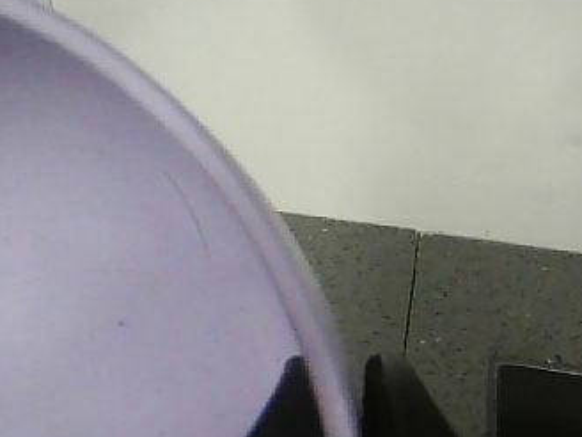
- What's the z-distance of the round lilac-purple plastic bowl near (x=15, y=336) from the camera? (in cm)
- About 16.5cm
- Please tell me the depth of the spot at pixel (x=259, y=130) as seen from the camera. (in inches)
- About 23.3in
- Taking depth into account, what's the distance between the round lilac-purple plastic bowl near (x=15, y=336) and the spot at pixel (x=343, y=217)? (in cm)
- About 48.2cm
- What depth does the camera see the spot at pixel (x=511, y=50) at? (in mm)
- About 507mm
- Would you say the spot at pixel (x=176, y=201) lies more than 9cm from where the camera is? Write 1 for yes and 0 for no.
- 1
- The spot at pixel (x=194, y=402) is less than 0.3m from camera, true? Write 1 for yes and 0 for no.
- 1
